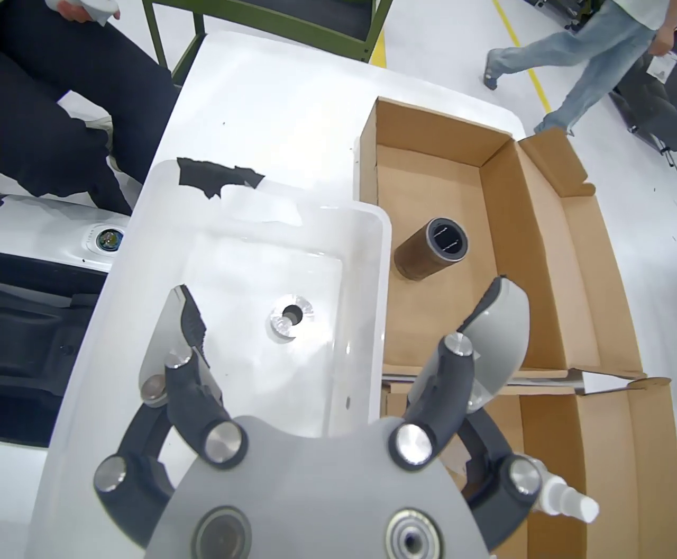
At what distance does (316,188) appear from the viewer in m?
0.328

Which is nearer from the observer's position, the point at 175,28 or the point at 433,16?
the point at 175,28

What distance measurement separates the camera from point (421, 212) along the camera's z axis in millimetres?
345

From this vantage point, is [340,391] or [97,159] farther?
[97,159]

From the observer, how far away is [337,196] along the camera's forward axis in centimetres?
33.1

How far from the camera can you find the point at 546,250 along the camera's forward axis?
0.286 m

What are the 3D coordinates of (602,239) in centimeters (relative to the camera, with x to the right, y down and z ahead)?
(46.2, -5.1, 39.8)

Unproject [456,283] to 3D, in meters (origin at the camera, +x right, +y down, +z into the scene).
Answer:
(0.160, 0.018, 0.322)

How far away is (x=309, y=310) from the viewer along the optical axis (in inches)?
8.86

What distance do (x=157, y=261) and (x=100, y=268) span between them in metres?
0.346

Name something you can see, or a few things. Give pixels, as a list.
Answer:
- silver ring (289,317)

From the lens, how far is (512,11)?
7.236 ft

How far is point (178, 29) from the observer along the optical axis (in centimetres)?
113.8

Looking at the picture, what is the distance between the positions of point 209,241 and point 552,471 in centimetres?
44.6

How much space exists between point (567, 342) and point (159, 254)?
42.6cm

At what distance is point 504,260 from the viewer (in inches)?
13.09

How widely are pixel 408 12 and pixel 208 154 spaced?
227.2 centimetres

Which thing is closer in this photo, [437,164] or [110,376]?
[110,376]
